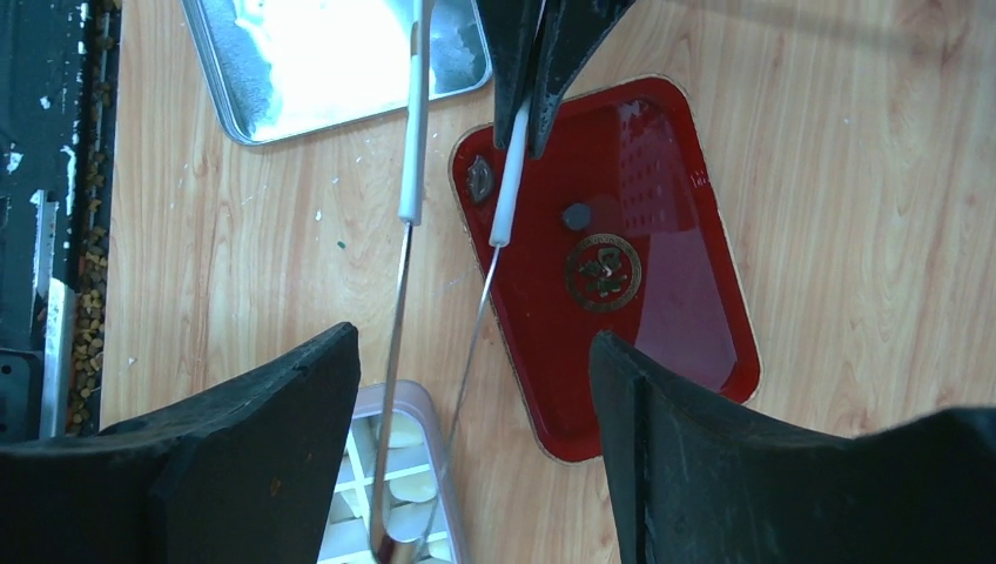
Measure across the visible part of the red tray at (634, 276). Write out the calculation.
True span ≈ 16.7 cm
Edges: (494, 303), (725, 236)
Span in pixels = √((725 − 494)² + (303 − 236)²) = 241 px
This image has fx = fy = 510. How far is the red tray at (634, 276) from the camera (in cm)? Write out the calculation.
Depth = focal length × true span / span in pixels = 510 × 16.7 / 241 = 35.3 cm
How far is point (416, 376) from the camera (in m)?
0.358
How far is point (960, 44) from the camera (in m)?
0.357
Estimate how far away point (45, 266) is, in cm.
33.7
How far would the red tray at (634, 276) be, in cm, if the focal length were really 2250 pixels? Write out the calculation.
Depth = focal length × true span / span in pixels = 2250 × 16.7 / 241 = 155.9 cm
